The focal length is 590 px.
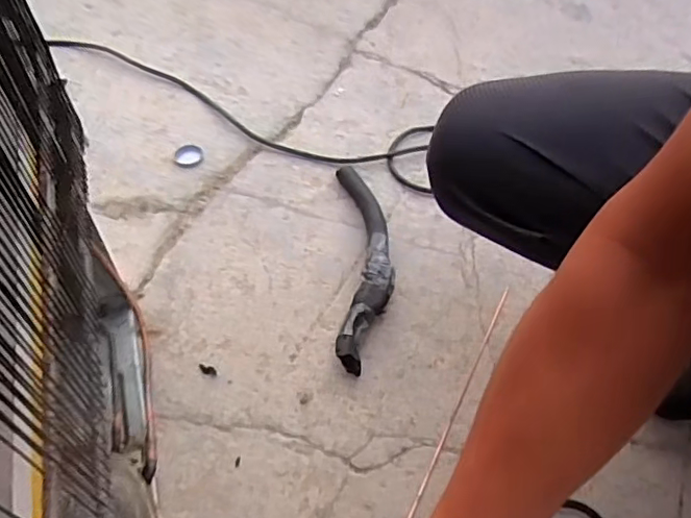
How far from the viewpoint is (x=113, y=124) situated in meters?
0.882

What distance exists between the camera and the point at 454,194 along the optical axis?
0.484m

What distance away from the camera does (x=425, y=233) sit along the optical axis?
2.529 feet

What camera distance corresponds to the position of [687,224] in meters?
0.261

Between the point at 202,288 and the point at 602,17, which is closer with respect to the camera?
the point at 202,288

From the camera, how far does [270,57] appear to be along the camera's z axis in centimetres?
99.0

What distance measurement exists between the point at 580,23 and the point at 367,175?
618 mm

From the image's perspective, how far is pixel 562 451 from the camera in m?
0.312

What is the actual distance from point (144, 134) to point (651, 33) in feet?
3.188

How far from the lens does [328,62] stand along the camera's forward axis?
987 mm

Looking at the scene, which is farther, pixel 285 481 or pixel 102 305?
pixel 102 305

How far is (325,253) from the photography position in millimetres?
749

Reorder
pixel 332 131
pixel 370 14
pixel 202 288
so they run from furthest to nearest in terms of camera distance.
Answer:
pixel 370 14 > pixel 332 131 > pixel 202 288

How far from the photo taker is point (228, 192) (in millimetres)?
806

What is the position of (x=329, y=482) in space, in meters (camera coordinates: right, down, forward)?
(-0.015, 0.221, 0.585)

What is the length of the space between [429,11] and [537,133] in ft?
2.405

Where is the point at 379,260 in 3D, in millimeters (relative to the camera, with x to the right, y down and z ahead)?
(41, 1, 700)

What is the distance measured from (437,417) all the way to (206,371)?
0.836ft

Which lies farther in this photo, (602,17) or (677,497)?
(602,17)

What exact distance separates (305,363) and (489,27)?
29.85 inches

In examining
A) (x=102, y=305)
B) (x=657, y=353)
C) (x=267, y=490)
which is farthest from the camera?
(x=102, y=305)

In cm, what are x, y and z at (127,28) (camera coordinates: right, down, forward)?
(-37.0, -39.3, 102.4)

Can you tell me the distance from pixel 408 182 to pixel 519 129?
0.383 metres
